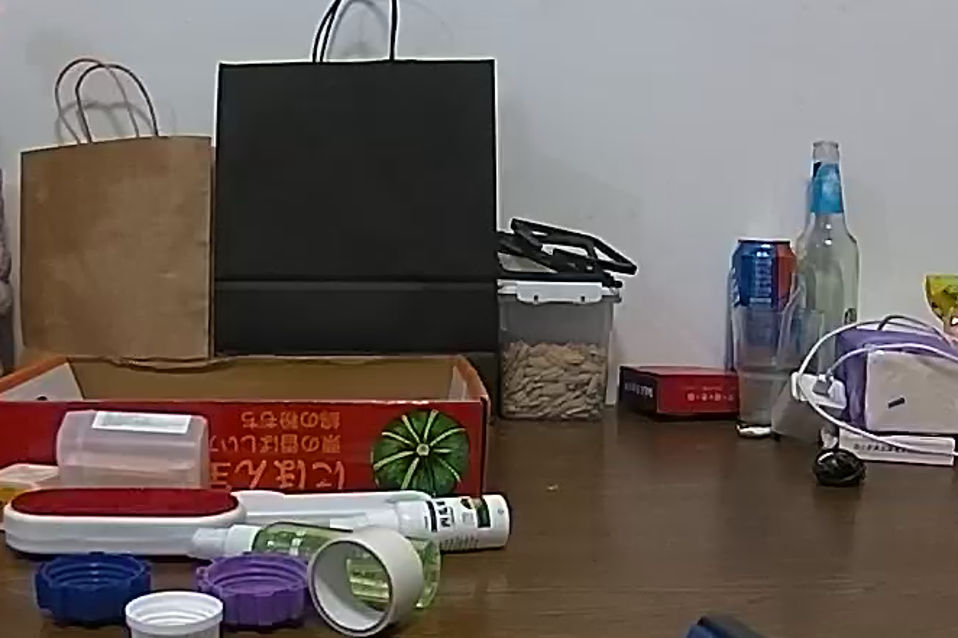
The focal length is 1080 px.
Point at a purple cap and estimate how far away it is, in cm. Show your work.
Location: (252, 588)
Edge pixels: (215, 596), (309, 589)
Apparent size = √((309 - 215)² + (596 - 589)²) = 94 px
Actual size ≈ 4.1 cm
Depth = focal length · actual size / apparent size = 1080 · 4.1 / 94 = 47.1 cm
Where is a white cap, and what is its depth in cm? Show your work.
Location: (175, 621)
Edge pixels: (126, 625), (223, 625)
Apparent size = 223 - 126 = 97 px
Actual size ≈ 4.0 cm
Depth = focal length · actual size / apparent size = 1080 · 4.0 / 97 = 44.5 cm
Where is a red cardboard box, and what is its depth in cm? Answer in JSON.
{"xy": [230, 433], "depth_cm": 64.4}
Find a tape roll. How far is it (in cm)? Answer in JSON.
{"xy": [371, 580], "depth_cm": 46.9}
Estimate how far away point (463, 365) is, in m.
0.810
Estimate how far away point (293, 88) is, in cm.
94.7
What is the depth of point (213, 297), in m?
0.984
